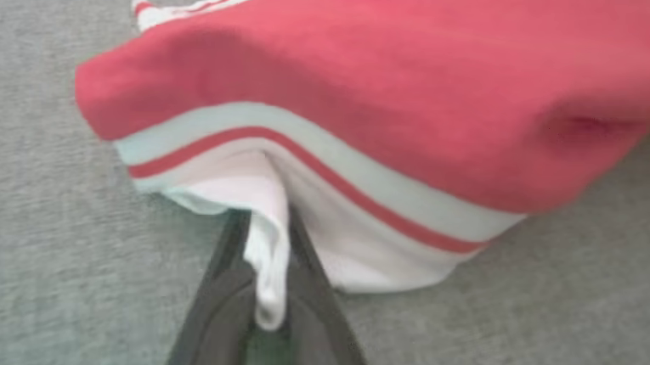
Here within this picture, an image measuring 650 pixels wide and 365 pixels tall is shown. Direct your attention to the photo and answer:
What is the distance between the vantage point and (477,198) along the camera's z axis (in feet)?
0.28

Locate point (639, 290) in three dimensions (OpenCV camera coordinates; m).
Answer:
(0.076, 0.026, 0.109)

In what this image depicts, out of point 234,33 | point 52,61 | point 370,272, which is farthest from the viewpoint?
point 52,61

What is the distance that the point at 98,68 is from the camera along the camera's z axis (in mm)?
77

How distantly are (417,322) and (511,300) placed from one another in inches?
0.93

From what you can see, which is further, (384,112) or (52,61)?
(52,61)

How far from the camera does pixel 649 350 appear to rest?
0.334 ft

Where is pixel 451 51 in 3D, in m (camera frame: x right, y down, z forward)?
(0.025, -0.026, 0.086)

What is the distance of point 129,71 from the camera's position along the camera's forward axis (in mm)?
77

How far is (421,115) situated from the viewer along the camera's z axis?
82mm

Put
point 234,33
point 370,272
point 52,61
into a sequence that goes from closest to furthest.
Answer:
point 234,33 → point 370,272 → point 52,61

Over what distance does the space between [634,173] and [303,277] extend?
4.22 inches

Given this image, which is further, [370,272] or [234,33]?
[370,272]

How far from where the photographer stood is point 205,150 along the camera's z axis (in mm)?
89

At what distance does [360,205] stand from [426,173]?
1.6 centimetres

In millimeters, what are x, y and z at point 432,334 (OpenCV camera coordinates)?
(23, 33, 94)

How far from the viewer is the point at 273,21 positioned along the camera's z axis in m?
0.08

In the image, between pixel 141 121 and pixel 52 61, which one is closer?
pixel 141 121

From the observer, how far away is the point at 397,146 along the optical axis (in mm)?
83

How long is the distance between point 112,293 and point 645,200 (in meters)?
0.14

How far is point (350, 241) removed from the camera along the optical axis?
0.314 ft

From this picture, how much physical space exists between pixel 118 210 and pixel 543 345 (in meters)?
0.10
